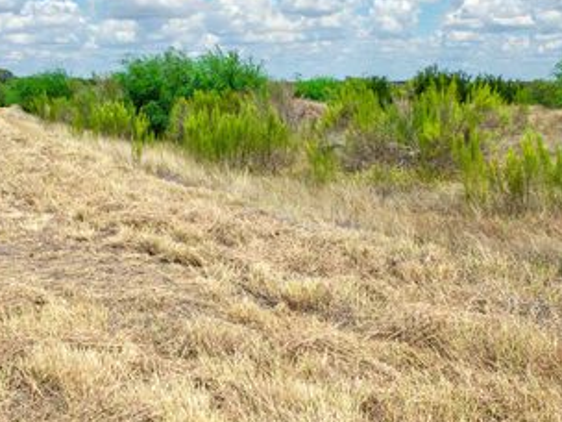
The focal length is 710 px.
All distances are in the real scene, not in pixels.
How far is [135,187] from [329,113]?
5.18 meters

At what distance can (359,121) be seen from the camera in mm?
12658

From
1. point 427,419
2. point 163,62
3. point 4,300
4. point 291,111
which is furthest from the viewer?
point 163,62

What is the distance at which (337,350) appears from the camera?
176 inches

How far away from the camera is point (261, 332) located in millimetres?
4843

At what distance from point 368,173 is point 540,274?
20.0ft

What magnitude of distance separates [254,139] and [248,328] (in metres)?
8.80

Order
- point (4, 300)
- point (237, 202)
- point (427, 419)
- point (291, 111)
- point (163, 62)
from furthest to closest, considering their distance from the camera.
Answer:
point (163, 62), point (291, 111), point (237, 202), point (4, 300), point (427, 419)

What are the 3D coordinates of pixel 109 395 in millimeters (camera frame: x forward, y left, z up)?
(3816, 895, -953)

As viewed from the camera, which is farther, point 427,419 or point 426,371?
point 426,371

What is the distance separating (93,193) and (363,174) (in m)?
4.38

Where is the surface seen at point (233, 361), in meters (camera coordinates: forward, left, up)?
(4.28, 0.28, -0.88)

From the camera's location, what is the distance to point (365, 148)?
12488 millimetres

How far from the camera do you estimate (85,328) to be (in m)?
4.84

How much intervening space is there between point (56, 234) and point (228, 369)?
14.8 feet

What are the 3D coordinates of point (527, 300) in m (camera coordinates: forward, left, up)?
(5.27, -1.79, -0.64)

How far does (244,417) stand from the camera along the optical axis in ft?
11.7

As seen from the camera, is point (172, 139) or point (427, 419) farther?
point (172, 139)

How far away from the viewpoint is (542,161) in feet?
27.7

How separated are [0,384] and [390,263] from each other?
3521 mm

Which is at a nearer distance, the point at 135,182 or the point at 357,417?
the point at 357,417

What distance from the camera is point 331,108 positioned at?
582 inches

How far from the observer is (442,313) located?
4.89m
